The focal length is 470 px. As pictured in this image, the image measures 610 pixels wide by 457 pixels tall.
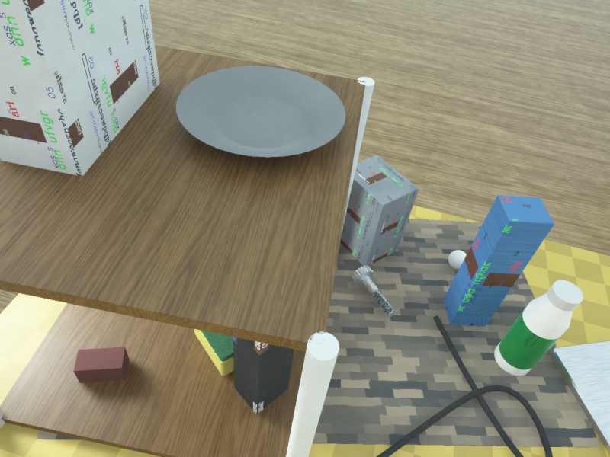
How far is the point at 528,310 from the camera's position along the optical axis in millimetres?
509

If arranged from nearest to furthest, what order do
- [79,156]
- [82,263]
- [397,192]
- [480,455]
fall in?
[82,263] → [79,156] → [480,455] → [397,192]

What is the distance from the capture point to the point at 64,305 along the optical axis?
0.569 metres

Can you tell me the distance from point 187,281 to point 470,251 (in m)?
0.378

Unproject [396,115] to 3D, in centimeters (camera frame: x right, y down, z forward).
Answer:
(46.4, -57.2, 235.7)

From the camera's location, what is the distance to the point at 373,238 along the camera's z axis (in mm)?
614

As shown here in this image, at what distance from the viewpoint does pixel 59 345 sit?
1.710ft

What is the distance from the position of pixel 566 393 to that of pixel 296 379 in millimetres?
320

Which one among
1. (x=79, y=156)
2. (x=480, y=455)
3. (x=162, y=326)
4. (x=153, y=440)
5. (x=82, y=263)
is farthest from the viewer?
(x=162, y=326)

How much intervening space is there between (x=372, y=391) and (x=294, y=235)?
11.17 inches

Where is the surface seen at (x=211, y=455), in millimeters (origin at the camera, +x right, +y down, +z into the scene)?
(-91, 222, 456)

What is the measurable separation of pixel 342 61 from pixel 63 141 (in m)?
2.593

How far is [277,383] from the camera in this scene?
0.476 meters

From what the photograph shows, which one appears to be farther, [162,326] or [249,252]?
[162,326]

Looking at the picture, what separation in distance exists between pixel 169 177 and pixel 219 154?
0.047m

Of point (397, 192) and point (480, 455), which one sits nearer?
point (480, 455)

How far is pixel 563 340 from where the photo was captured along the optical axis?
1.979ft

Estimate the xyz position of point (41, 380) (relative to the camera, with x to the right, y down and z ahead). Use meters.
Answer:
(-0.278, 0.160, 0.492)

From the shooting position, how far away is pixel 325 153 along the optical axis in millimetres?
397

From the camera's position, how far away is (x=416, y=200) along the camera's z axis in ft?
6.254

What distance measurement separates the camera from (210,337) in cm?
50.3

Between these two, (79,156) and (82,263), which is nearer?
(82,263)

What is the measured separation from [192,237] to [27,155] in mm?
143
